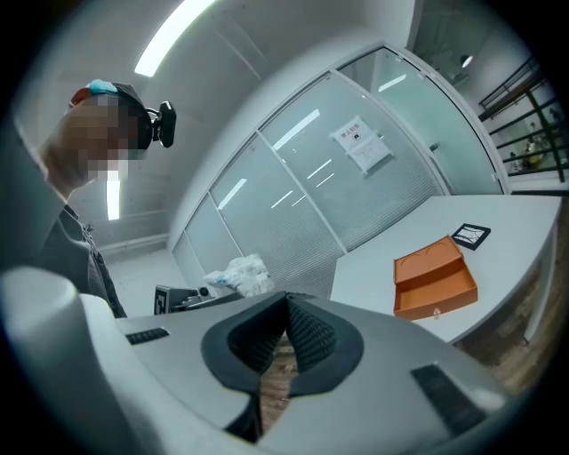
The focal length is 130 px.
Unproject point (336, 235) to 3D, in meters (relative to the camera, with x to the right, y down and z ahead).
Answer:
(0.481, 0.098, 1.194)

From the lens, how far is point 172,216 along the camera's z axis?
94.21 inches

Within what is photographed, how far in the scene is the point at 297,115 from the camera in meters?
1.168

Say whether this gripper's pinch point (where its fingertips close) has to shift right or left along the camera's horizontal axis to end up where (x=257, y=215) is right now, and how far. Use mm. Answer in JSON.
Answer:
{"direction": "left", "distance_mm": 303}

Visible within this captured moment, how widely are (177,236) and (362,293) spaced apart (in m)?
3.232

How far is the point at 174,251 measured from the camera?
8.483 ft

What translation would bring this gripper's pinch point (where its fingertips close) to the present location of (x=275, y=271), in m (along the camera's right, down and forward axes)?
(-0.104, 0.497, 1.406)

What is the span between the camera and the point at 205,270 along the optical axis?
2.103m

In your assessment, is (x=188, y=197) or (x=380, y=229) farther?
(x=188, y=197)

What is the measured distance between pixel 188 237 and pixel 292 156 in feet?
7.612

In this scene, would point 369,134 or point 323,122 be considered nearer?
point 369,134

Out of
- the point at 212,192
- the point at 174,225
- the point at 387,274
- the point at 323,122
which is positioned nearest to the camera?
the point at 387,274

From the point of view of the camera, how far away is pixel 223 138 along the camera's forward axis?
157.8cm

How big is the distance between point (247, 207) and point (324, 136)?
111.6 centimetres

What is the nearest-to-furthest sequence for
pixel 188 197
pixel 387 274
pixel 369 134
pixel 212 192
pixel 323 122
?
pixel 387 274
pixel 369 134
pixel 323 122
pixel 212 192
pixel 188 197

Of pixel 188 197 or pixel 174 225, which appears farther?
pixel 174 225

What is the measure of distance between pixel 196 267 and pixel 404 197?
10.510 ft

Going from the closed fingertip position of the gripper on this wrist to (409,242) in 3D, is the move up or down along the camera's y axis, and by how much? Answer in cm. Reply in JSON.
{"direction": "down", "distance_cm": 4.6}

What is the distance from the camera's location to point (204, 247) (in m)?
2.021

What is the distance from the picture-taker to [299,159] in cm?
123.2

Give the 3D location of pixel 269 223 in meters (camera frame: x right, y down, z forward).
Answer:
(-0.162, -0.011, 1.451)

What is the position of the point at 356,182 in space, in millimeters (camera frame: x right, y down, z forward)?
(626, -368, 1067)

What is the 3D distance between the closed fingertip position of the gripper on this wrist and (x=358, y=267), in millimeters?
864

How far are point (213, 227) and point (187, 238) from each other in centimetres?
92.9

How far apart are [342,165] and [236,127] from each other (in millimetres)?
1415

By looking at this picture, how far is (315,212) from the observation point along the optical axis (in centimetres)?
124.1

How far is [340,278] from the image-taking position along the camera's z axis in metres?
0.815
